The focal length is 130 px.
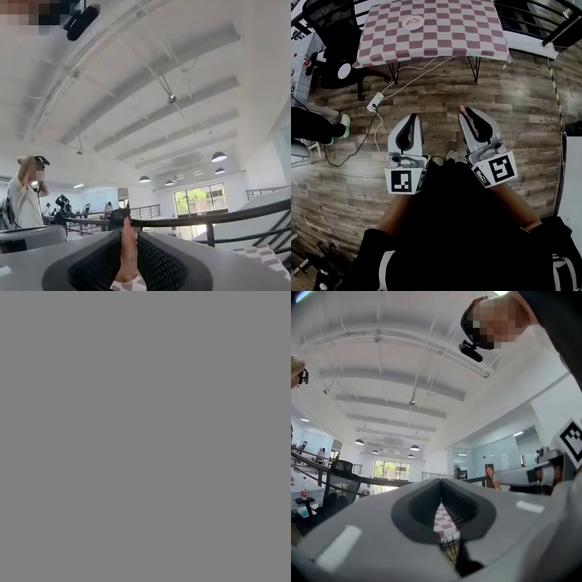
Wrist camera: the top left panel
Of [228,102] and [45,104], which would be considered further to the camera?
[228,102]

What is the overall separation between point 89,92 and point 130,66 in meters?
1.07

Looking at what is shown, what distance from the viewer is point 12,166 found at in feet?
8.04

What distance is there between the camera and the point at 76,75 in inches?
75.79

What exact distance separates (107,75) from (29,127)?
2433 mm

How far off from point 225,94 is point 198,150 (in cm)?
277.3

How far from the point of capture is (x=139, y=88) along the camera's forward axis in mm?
2661

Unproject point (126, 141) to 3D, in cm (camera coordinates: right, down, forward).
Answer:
(-74.6, -15.9, 504.0)

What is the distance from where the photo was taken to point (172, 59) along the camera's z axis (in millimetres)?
2324

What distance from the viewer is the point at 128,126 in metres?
4.30

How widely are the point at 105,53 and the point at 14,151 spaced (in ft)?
11.92

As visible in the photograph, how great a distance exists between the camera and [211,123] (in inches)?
173.86

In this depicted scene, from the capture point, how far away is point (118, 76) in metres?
2.51

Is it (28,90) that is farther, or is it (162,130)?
(162,130)

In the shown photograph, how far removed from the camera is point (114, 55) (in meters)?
2.09

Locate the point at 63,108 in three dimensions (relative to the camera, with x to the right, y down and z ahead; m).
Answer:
(-2.017, -0.993, 2.819)

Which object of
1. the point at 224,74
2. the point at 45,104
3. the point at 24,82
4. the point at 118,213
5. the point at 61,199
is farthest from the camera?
the point at 61,199

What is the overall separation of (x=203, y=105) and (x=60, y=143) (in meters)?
4.93

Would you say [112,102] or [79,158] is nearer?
[112,102]

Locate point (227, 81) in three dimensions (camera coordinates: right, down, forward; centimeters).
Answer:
(215.8, -171.7, 303.9)

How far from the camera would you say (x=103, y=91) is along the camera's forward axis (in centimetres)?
263.1

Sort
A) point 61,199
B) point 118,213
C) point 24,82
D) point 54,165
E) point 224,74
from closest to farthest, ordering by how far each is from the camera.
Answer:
point 118,213
point 24,82
point 224,74
point 54,165
point 61,199

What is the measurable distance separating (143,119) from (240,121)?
358.0 centimetres
